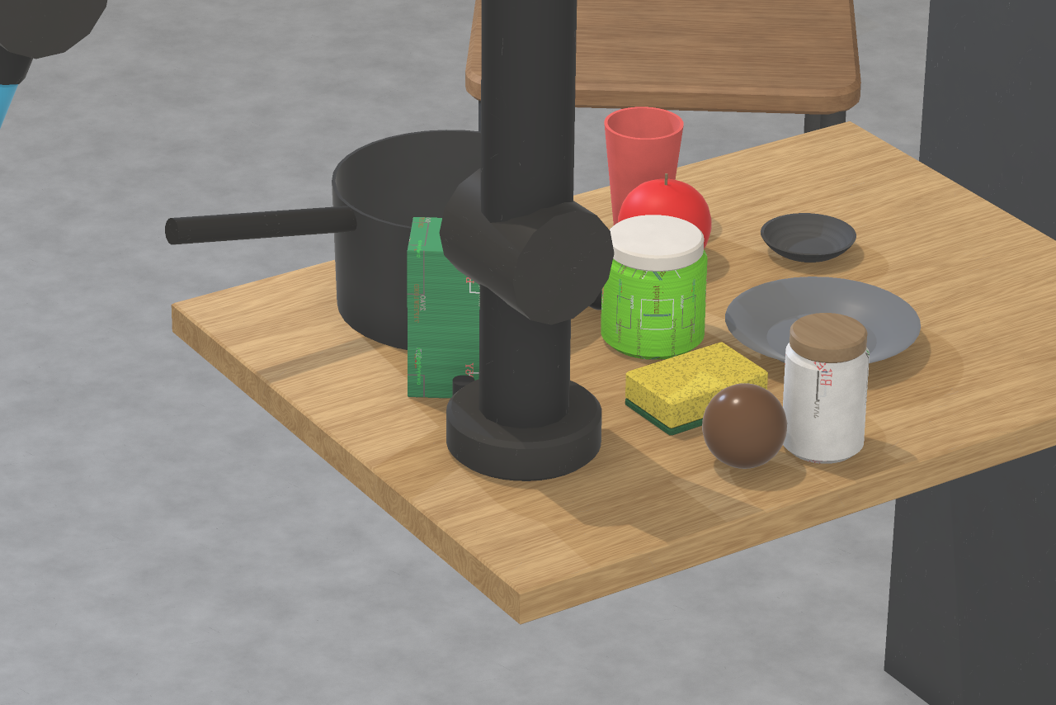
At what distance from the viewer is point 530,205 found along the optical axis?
2.752m

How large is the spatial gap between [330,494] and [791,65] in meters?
0.710

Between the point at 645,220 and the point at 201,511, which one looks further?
the point at 201,511

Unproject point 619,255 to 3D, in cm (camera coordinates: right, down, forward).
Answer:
(7.6, -8.0, 298.7)

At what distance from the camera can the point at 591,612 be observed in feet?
12.826

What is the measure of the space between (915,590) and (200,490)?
0.871m

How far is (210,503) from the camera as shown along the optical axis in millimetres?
4104

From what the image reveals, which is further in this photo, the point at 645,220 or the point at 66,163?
the point at 66,163

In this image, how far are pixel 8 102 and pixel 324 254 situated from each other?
2239 mm

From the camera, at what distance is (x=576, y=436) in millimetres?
2837

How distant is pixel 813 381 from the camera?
2.831 metres

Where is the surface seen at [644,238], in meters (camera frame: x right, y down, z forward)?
(0.096, -0.094, 3.001)

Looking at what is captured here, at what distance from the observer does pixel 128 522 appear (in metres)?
4.064

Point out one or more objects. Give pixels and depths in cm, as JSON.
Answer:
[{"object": "cup", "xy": [640, 149], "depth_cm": 317.4}, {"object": "bowl", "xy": [808, 236], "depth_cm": 322.0}]

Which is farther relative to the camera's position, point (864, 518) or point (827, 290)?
point (864, 518)

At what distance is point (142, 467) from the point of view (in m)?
4.173

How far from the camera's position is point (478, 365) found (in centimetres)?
294.0

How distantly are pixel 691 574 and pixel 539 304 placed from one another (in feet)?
4.110
